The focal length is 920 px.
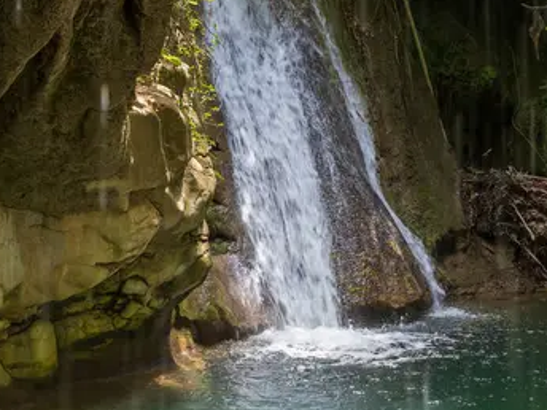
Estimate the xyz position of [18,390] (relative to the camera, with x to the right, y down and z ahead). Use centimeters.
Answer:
(-168, 122, 625)

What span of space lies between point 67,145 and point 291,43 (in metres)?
5.96

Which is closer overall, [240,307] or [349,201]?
[240,307]

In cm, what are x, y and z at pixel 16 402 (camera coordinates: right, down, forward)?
(-166, 128, 617)

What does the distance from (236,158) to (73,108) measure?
420cm

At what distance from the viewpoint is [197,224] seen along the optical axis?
719 cm

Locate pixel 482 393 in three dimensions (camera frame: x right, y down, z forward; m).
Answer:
(1.49, 1.34, 6.54)

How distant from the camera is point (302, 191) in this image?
10.3 metres

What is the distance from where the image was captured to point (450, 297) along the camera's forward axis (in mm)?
11253

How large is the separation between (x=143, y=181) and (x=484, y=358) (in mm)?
3289

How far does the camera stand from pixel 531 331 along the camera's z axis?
29.2 feet

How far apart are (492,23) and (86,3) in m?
10.9

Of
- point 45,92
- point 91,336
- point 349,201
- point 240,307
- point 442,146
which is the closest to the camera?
point 45,92

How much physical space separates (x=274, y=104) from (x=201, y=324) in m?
3.35

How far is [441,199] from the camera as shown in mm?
12171

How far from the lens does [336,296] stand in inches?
378

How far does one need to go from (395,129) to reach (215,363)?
18.1 ft

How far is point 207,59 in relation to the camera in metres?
9.95

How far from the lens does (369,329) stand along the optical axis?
9.21m

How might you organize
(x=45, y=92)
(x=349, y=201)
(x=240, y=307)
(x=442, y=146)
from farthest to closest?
(x=442, y=146) > (x=349, y=201) > (x=240, y=307) > (x=45, y=92)

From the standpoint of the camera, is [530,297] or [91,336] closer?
[91,336]

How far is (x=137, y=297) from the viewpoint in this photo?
7114mm

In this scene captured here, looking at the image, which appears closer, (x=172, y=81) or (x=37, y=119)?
(x=37, y=119)
